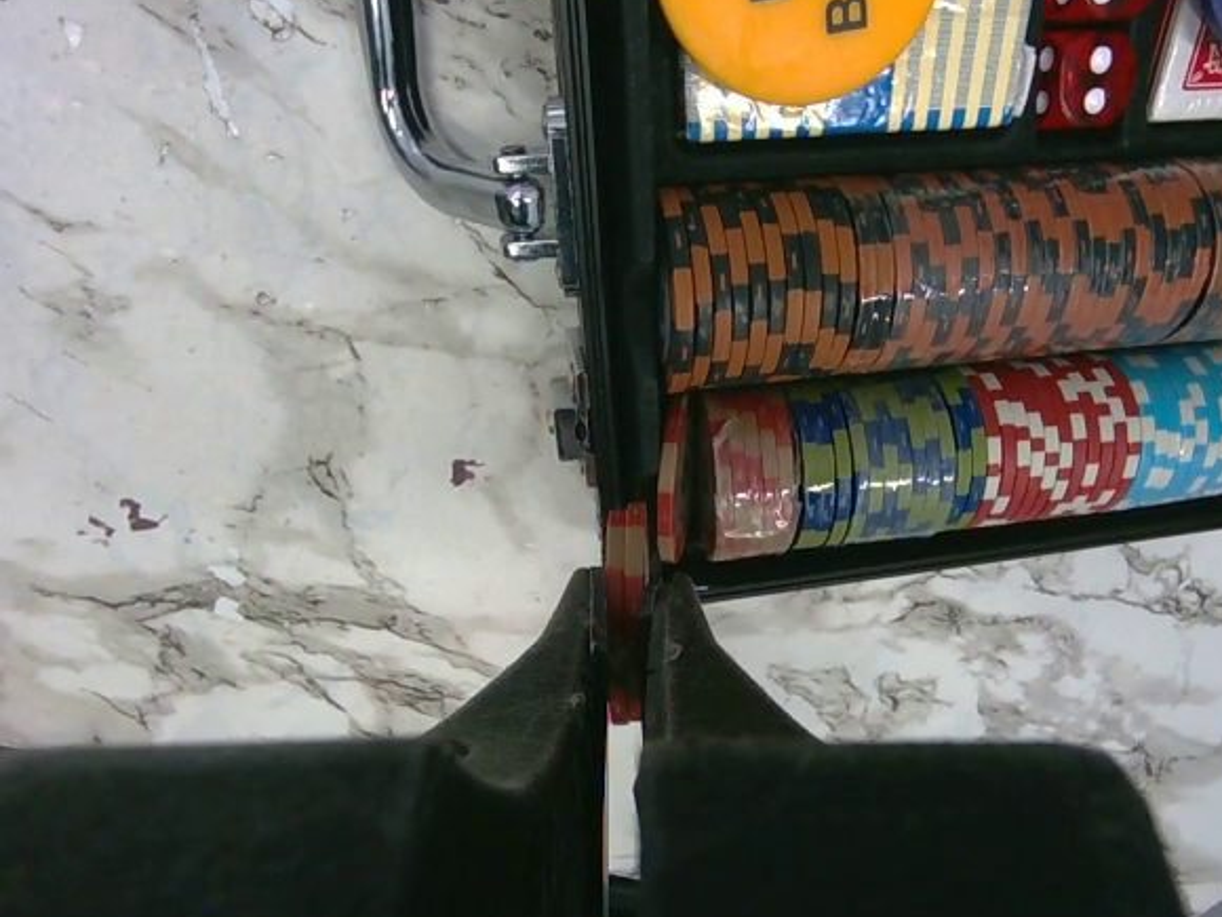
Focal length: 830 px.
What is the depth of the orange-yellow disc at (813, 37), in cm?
14.0
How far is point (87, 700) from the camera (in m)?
0.228
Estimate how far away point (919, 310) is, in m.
0.156
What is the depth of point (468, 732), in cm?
7.8
